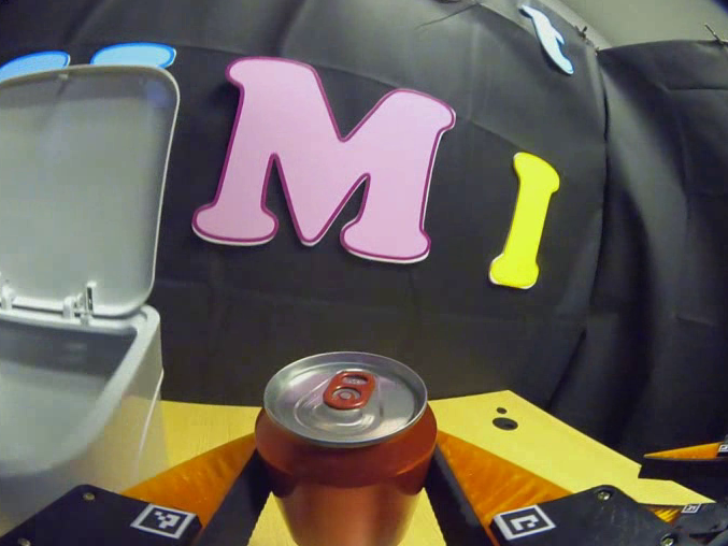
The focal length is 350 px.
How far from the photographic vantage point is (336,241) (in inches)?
19.73

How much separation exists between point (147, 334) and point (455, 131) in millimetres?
546

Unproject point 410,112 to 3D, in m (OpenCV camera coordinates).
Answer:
(0.075, -0.288, 0.485)

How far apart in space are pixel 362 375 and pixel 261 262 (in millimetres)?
388

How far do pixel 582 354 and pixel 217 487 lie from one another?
0.963 m

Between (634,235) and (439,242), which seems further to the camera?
(634,235)

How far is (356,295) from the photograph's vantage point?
535mm

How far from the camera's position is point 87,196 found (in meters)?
0.175

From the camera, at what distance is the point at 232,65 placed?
1.258 feet

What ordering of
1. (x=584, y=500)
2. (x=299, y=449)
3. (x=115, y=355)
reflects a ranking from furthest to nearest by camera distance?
1. (x=115, y=355)
2. (x=299, y=449)
3. (x=584, y=500)

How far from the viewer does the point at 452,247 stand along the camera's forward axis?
0.569 metres

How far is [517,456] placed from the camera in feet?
1.585

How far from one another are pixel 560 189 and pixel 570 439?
59.0 cm

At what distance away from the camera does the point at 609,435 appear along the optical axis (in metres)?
0.686

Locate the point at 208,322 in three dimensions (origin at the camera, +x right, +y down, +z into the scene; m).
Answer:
(-0.233, 0.083, 0.472)

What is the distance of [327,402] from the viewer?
0.104 m

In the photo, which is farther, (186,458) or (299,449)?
(186,458)

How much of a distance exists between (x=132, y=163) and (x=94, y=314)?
12.5 cm

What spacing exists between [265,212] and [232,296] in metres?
0.146

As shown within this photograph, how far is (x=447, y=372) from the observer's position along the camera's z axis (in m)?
0.650

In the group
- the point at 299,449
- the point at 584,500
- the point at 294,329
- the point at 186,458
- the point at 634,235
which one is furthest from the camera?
the point at 634,235

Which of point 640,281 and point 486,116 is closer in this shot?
point 486,116

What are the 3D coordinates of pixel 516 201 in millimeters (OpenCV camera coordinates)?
(288, -155, 592)
